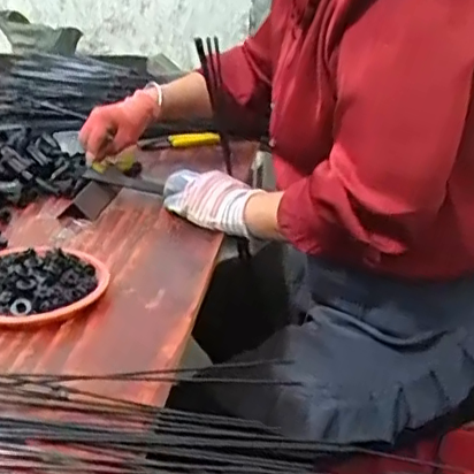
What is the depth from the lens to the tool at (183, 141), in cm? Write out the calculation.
Opposite edges: (137, 144), (220, 138)
True size across the line of sight ≈ 13.9 cm
Size in pixels = sqrt((220 - 137)^2 + (144 - 138)^2) = 83 px
Focal length ≈ 670 px
Depth = focal length * true size / size in pixels = 670 * 13.9 / 83 = 112.2 cm
